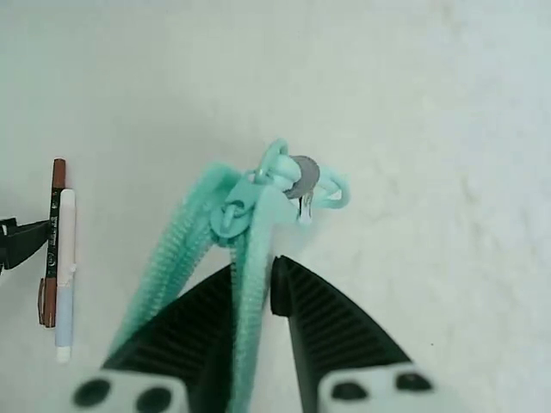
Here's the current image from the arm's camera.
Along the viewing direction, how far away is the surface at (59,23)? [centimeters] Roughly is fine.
32
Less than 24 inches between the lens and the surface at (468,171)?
yes
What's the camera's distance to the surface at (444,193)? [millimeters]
266
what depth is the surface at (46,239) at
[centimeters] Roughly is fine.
31
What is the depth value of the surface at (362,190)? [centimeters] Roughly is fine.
28
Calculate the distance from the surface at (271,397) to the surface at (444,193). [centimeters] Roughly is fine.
19
